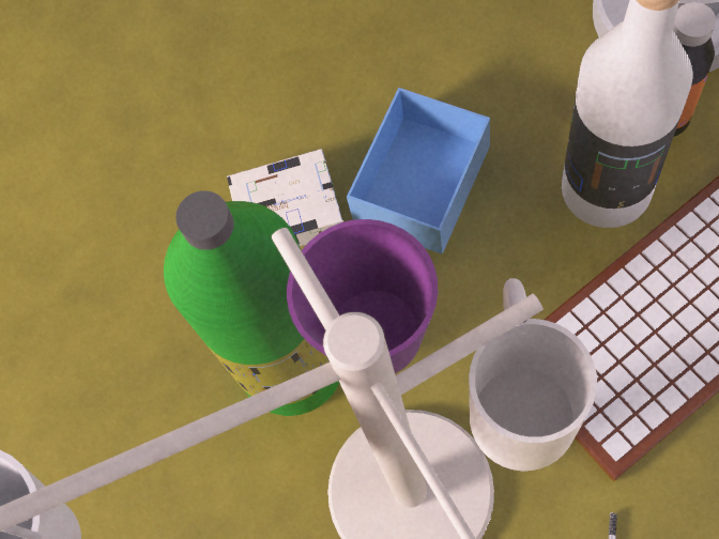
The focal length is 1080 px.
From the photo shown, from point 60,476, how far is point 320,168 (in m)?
0.335

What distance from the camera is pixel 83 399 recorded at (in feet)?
2.975

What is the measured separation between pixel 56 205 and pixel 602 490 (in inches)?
20.94

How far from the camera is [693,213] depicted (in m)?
0.894

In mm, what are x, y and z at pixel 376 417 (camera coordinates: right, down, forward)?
(8, 75, 546)

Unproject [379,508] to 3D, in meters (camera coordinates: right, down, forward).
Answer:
(0.015, 0.184, 0.836)

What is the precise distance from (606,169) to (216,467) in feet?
1.266

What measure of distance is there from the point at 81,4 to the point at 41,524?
69.7 centimetres

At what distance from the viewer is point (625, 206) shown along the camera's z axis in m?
0.873

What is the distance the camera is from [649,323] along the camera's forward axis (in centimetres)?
86.2

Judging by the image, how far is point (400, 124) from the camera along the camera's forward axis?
0.963 metres

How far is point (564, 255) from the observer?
90.7 centimetres

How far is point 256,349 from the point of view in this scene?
0.707 meters

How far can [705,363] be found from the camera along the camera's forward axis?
846mm

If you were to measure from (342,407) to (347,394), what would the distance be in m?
0.369

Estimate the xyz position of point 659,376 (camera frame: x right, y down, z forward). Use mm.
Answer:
(233, 84, 846)

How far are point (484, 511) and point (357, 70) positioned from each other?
41.3 cm

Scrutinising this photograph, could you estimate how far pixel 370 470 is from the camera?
0.847 metres
